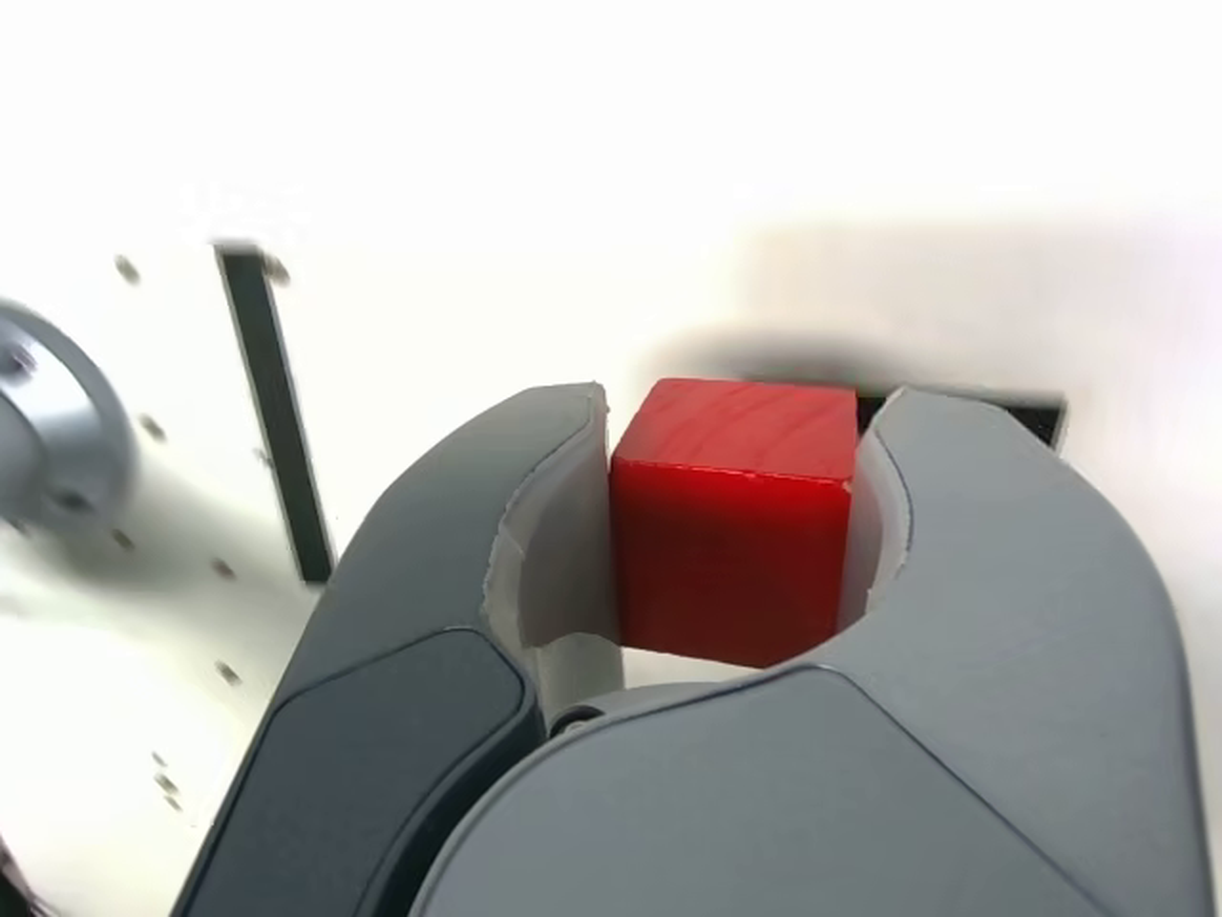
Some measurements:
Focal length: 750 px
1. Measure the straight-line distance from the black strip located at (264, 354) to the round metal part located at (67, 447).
Approximately 0.098 m.
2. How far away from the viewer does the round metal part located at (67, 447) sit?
About 0.301 m from the camera.
